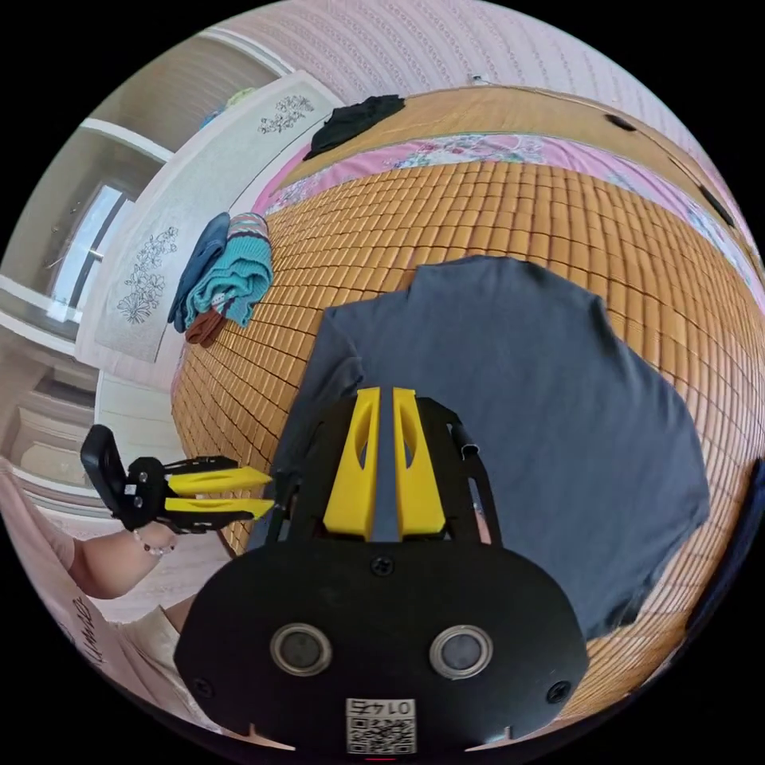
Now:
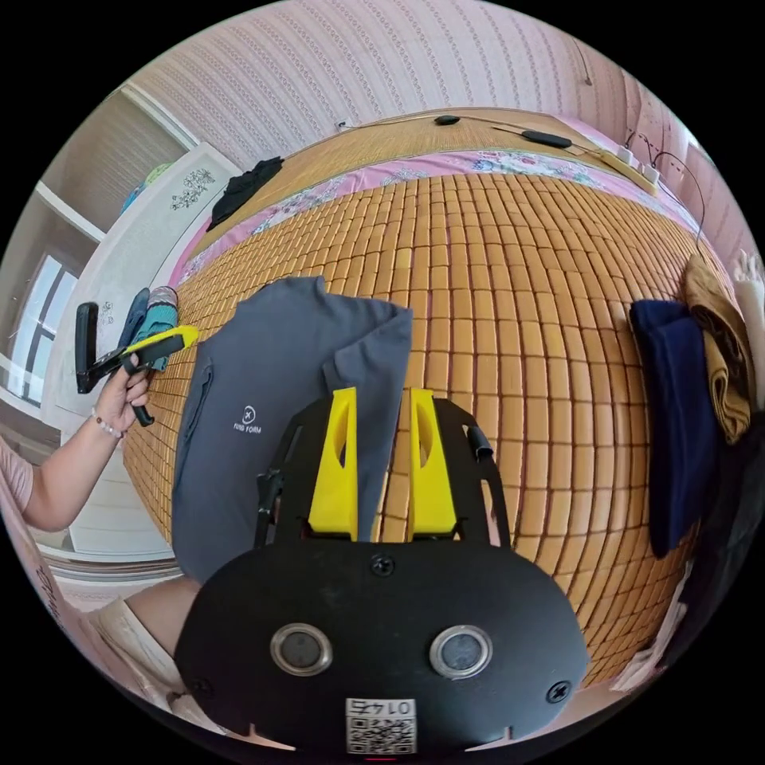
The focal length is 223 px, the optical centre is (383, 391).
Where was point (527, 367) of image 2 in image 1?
out of view
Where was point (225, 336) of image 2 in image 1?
[387, 315]
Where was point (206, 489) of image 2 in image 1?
hidden
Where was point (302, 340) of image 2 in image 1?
[576, 397]
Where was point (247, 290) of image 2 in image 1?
[423, 246]
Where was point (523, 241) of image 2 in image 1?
out of view
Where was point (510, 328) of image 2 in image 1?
out of view
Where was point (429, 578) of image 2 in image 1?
on the gripper
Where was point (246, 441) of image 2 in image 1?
hidden
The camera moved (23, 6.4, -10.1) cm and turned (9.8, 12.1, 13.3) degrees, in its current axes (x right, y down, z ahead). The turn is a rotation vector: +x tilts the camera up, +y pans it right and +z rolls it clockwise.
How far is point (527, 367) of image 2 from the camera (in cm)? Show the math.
In image 1: out of view, so can't triangulate
Estimated depth ~ 17.6 cm
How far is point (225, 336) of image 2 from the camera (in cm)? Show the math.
In image 1: (387, 315)
Lens distortion: too large to triangulate
Estimated depth ~ 34.6 cm
